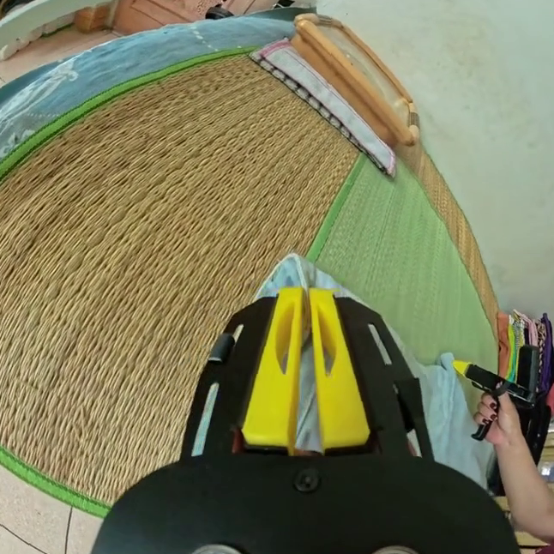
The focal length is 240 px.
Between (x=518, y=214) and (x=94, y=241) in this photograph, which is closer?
(x=94, y=241)

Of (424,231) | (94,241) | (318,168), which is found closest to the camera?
(94,241)

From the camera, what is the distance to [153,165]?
316 millimetres

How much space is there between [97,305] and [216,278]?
16.2 cm

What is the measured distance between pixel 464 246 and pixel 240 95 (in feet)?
4.508

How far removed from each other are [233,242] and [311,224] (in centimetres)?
18.3

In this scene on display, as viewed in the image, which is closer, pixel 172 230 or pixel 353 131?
pixel 172 230

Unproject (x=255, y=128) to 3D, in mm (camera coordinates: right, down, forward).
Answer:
(-52, -306, 452)

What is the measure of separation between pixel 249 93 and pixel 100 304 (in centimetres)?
50.9

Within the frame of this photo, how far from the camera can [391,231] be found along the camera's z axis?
66.6 cm

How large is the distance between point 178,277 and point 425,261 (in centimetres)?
80.3

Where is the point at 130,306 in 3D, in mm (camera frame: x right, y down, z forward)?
(-177, 32, 264)

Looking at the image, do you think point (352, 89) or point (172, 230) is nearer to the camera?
point (172, 230)

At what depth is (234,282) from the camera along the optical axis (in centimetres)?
35.5

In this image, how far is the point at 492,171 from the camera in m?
0.979

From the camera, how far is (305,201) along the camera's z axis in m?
0.487

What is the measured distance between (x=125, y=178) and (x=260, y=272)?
0.805 ft

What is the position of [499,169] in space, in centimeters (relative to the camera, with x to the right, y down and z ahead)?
(125.1, -67.1, 94.4)

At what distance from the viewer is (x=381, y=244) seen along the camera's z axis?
61.3cm

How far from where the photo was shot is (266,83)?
50.3cm

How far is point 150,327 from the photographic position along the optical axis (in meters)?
0.272

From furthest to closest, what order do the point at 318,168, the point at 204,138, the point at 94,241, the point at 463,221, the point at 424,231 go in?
the point at 463,221, the point at 424,231, the point at 318,168, the point at 204,138, the point at 94,241

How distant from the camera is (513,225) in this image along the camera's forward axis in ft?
3.597
